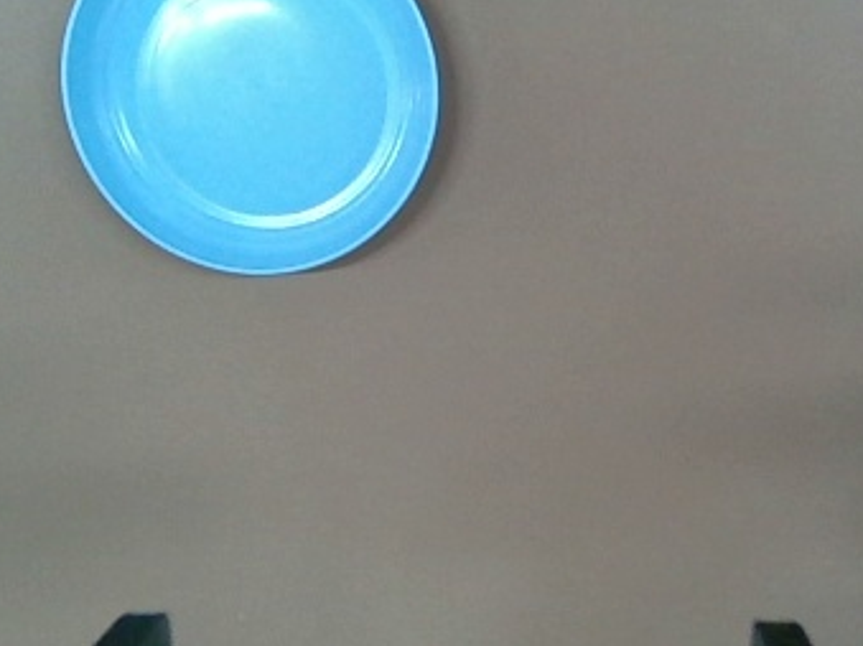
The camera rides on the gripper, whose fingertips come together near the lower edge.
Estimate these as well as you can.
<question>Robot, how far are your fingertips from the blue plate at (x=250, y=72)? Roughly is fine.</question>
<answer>44cm, roughly.</answer>
